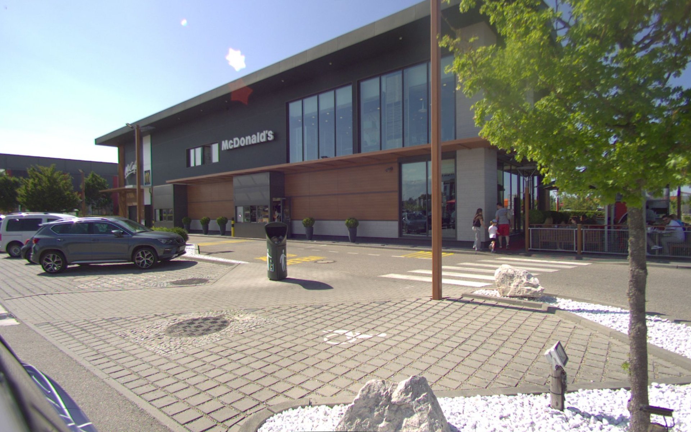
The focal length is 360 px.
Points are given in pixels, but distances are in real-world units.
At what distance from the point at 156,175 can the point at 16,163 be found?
51.2 m

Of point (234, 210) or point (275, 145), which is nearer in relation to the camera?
point (275, 145)

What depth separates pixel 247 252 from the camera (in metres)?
15.4

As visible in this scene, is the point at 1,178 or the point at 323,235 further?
the point at 1,178

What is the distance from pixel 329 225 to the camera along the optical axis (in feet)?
62.7

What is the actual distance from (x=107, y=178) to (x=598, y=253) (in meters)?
84.5

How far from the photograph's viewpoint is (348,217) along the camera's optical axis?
18.3m

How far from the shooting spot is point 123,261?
11.0 metres

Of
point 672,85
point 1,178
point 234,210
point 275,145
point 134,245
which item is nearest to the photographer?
point 672,85

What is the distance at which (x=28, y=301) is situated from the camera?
7332 mm

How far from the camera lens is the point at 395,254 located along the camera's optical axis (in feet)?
44.6

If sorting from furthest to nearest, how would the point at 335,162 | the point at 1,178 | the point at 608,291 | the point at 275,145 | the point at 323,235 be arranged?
1. the point at 1,178
2. the point at 275,145
3. the point at 323,235
4. the point at 335,162
5. the point at 608,291

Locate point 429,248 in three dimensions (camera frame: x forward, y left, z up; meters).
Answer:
(14.59, -3.63, -1.32)

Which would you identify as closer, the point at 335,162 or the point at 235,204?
the point at 335,162

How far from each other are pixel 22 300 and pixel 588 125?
9.88 m

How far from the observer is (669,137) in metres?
1.93

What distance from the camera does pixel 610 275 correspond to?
832 cm

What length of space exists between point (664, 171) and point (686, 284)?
7.43 metres

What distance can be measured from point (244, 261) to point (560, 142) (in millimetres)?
11700

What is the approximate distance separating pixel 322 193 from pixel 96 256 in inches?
429

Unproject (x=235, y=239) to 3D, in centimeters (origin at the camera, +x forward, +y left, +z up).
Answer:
(2239, 651, -151)

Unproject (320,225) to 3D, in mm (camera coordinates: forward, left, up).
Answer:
(19552, 1050, -571)

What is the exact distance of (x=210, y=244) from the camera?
65.2ft
